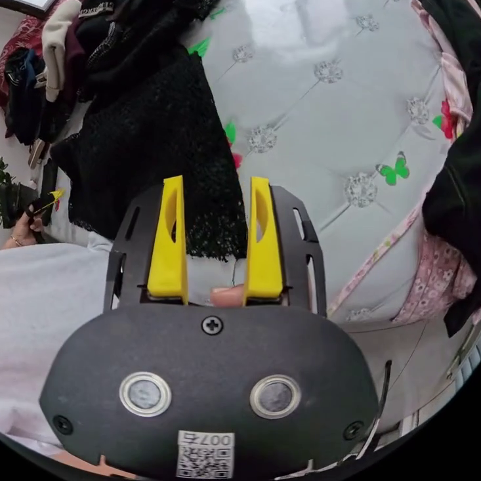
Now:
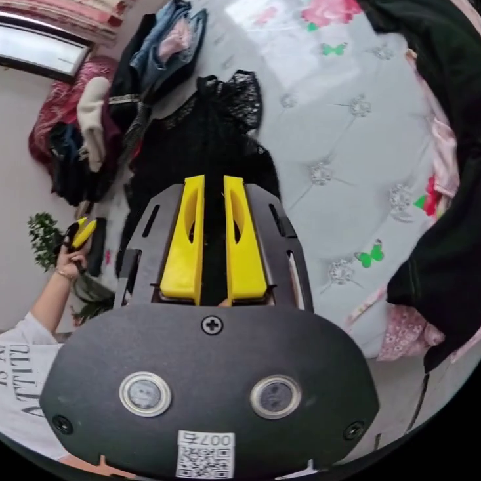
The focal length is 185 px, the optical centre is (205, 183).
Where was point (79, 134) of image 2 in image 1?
[39, 60]
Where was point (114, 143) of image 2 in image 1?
[75, 65]
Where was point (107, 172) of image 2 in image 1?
[65, 103]
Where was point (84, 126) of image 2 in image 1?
[45, 44]
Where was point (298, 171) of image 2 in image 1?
[301, 68]
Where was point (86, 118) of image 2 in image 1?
[50, 36]
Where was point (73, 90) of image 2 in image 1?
[42, 25]
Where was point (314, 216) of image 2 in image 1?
[323, 117]
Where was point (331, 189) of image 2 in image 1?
[343, 89]
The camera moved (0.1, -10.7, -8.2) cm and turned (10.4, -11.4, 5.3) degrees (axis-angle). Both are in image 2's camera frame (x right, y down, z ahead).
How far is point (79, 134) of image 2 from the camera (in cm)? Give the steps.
Match in image 1: (39, 60)
Lens distortion: too large to triangulate
Estimated depth: about 79.1 cm
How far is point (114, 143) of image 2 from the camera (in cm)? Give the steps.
Match in image 1: (75, 65)
Lens distortion: too large to triangulate
Estimated depth: about 71.7 cm
